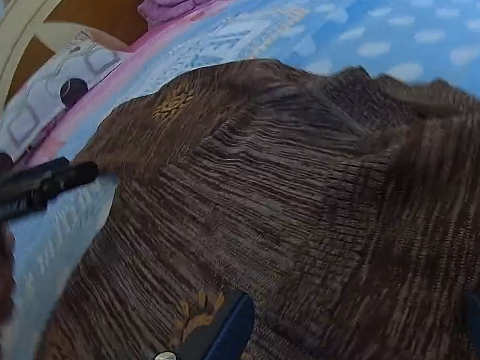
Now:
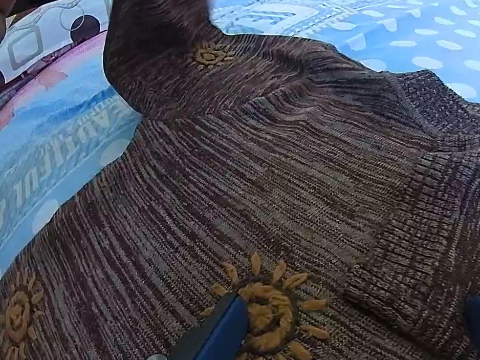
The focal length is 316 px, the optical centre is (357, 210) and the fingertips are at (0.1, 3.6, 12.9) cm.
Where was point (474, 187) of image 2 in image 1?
[389, 190]
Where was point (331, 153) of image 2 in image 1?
[265, 180]
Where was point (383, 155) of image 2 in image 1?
[310, 171]
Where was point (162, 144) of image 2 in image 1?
[136, 201]
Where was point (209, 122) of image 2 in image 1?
[170, 171]
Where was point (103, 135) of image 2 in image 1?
[96, 201]
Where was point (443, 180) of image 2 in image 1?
[356, 190]
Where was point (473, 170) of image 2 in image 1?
[385, 172]
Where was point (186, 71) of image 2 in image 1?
[153, 123]
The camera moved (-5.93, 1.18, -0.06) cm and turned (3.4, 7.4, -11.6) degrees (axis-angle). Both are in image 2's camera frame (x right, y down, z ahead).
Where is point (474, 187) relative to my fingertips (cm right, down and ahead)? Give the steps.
In image 1: (389, 190)
Lens distortion: small
Corrected for the turn = (389, 190) rotated by (-3.4, -7.4, 11.6) degrees = (350, 211)
Shift in x = 350 - 474 = -124 px
Pixels from centre = 350 - 357 = -7 px
Depth = (focal length · move right - pixels from centre · move ahead) / shift = (316 · (-5.93) - (-7) · (-0.06)) / (-124) = (-1873.88 - 0.42) / (-124) = -1874.3 / (-124) = 15.1 cm
Right of the camera ≈ 5.9 cm
Down from the camera ≈ -1.2 cm
From the fingertips = (right, down, depth) - fingertips = (5.9, -1.2, 15.1) - (0.1, 3.6, 12.9) = (5.8, -4.8, 2.2) cm
Between the fingers? no
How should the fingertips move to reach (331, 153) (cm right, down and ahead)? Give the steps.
In image 1: (265, 180)
Lens distortion: small
Corrected for the turn = (265, 180) rotated by (-3.4, -7.4, 11.6) degrees = (226, 175)
Shift in x = 226 - 331 = -105 px
Pixels from centre = 226 - 357 = -131 px
Depth = (focal length · move right - pixels from centre · move ahead) / shift = (316 · (-5.93) - (-131) · (-0.06)) / (-105) = (-1873.88 - 7.86) / (-105) = -1881.74 / (-105) = 17.9 cm
Right of the camera = (x - centre x) · depth / focal length = (331 - 357) · 17.9 / 316 = -1.5 cm
Down from the camera = (y - centre y) · depth / focal length = (153 - 210) · 17.9 / 316 = -3.2 cm
From the fingertips = (right, down, depth) - fingertips = (-1.5, -3.2, 17.9) - (0.1, 3.6, 12.9) = (-1.6, -6.8, 5.0) cm
Between the fingers? no
